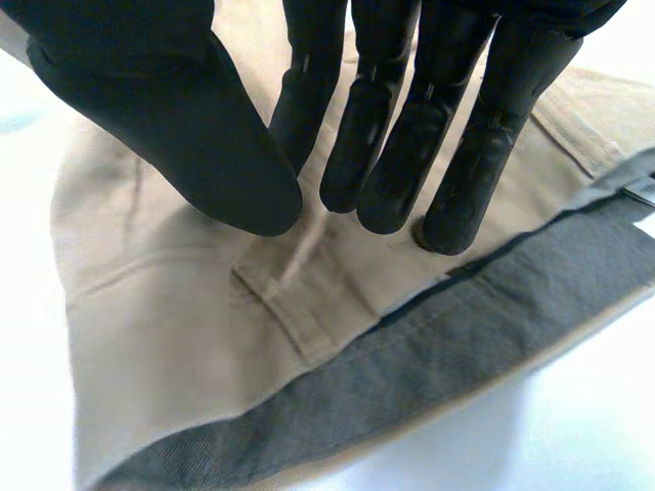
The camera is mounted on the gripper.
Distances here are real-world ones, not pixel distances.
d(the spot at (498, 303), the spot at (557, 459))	2 inches.
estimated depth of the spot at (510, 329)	6 inches.
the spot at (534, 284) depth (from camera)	6 inches.
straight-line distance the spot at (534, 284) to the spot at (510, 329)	1 inch.
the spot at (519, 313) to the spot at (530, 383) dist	1 inch.
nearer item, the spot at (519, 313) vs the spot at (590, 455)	The spot at (590, 455).
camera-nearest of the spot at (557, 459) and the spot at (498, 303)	The spot at (557, 459).
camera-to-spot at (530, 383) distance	6 inches.
